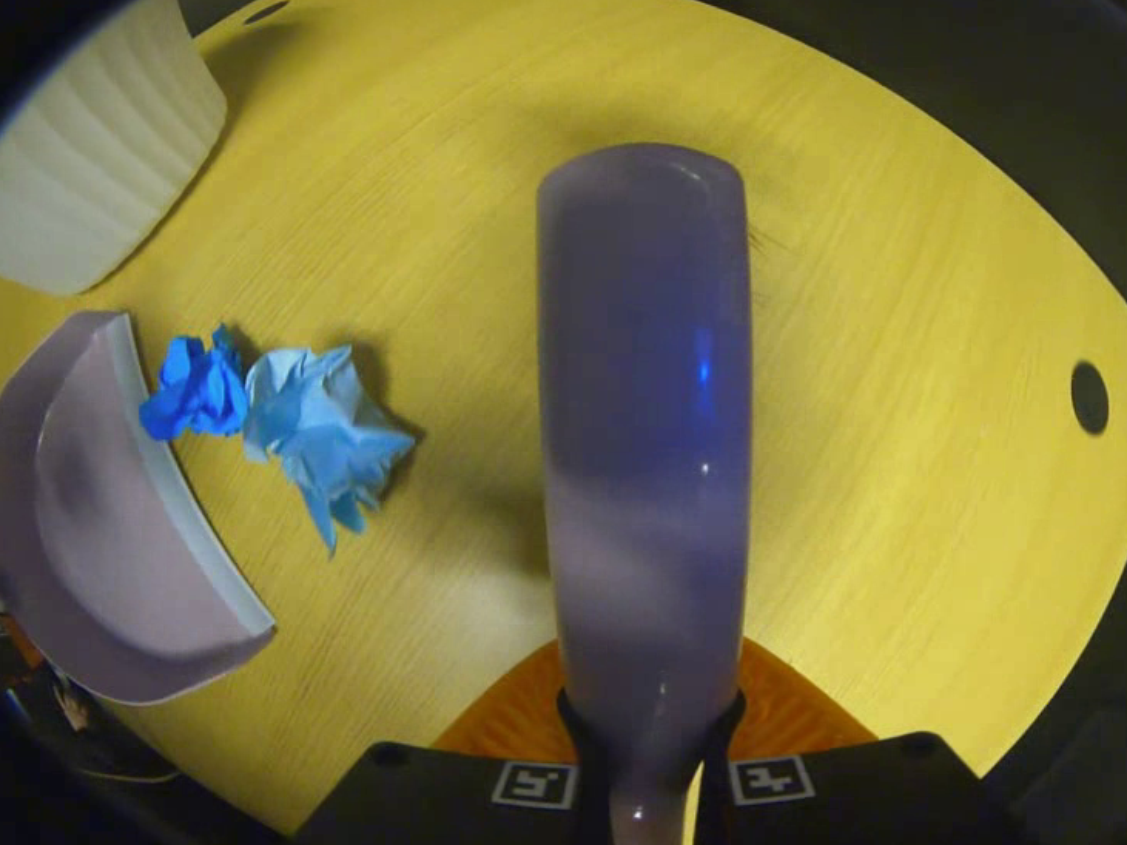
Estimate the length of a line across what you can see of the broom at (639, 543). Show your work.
Real size ~ 3.9 cm
Edge pixels: (549, 544), (748, 542)
Apparent size = sqrt((748 - 549)**2 + (544 - 542)**2) = 199 px
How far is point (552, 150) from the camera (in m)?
0.173
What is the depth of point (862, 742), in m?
0.072
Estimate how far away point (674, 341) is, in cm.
7.5
